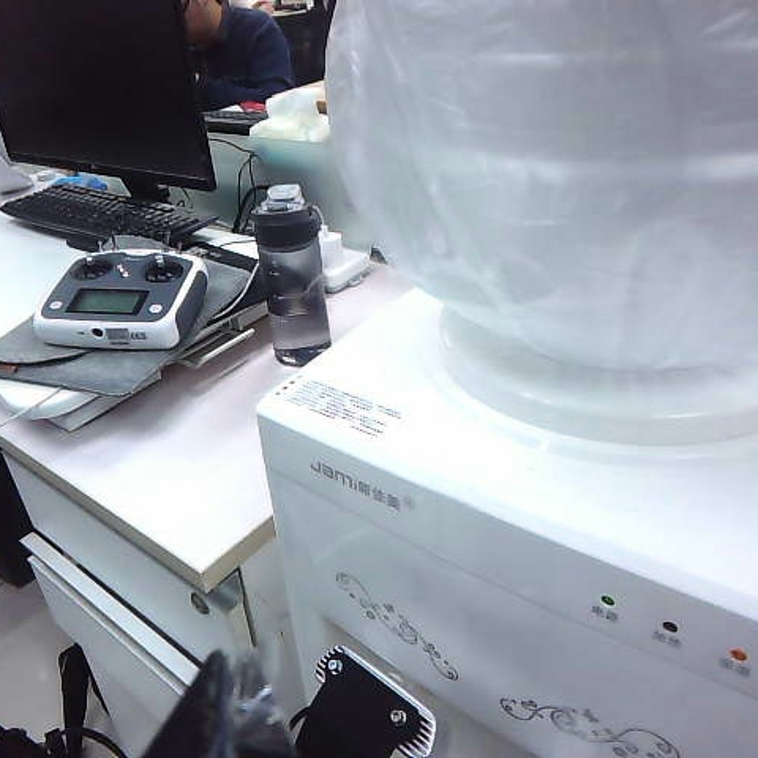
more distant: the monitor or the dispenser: monitor
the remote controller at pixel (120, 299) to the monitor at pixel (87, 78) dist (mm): 467
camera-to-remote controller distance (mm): 798
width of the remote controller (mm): 177
